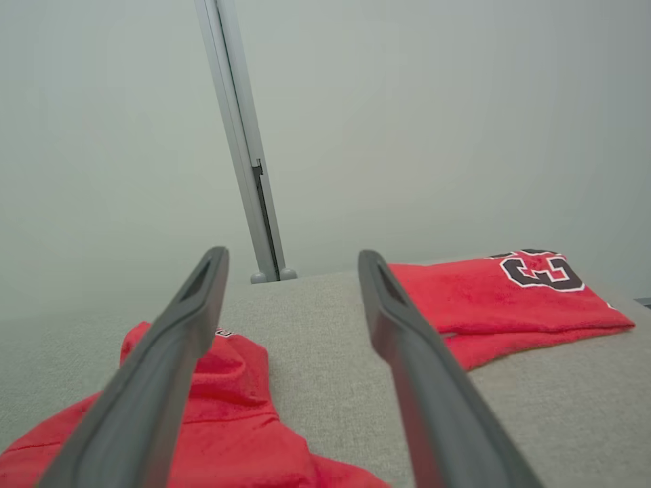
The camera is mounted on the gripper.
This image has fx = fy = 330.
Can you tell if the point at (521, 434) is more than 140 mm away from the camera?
Yes.
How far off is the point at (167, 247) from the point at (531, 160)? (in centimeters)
It comes to 81.5 cm.
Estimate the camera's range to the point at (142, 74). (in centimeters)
It's 61.7 cm away.
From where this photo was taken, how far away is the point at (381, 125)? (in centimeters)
67.2 cm.
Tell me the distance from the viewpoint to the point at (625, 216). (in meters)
The depth is 0.756 m.
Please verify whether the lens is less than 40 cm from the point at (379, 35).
No.
